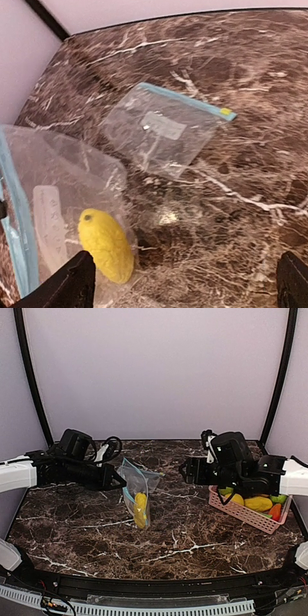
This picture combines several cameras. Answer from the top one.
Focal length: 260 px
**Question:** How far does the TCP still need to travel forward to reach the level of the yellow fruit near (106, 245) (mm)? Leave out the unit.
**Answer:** 114

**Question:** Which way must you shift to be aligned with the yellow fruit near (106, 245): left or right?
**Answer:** left

